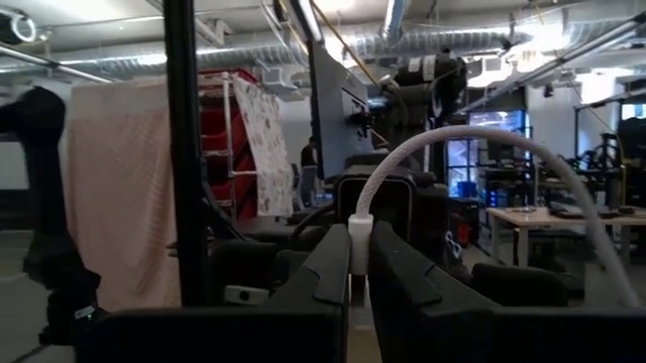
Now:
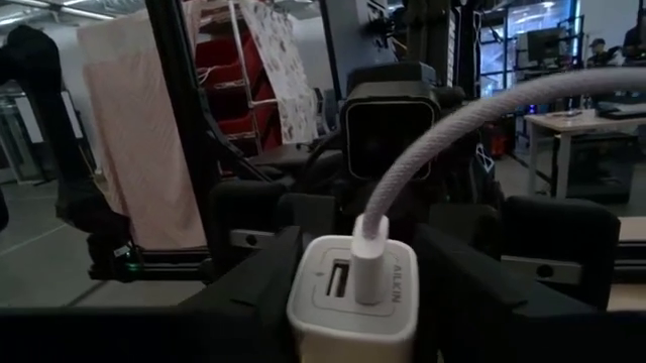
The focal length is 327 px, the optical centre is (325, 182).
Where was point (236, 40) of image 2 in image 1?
[226, 114]
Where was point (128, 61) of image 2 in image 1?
[116, 121]
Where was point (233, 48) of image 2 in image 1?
[222, 121]
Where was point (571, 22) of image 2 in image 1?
[522, 131]
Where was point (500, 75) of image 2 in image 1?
[464, 168]
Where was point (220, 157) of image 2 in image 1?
[210, 223]
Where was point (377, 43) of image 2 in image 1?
[358, 133]
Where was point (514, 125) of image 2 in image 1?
[477, 216]
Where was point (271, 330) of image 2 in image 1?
on the gripper
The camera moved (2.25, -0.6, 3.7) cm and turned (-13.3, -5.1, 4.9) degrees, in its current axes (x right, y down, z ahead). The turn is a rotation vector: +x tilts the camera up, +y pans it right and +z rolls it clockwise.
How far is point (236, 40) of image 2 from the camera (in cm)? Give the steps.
Same point in image 1: (226, 114)
Lens distortion: small
Corrected for the turn = (226, 114) rotated by (13.3, 5.1, -4.9) degrees = (242, 40)
Shift in x = 242 - 236 = 6 px, too small to triangulate
Depth by eye ≈ 192.8 cm
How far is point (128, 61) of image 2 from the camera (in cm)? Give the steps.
Same point in image 1: (116, 121)
Lens distortion: small
Corrected for the turn = (116, 121) rotated by (13.3, 5.1, -4.9) degrees = (135, 61)
Shift in x = 135 - 128 = 7 px, too small to triangulate
Depth by eye ≈ 199.2 cm
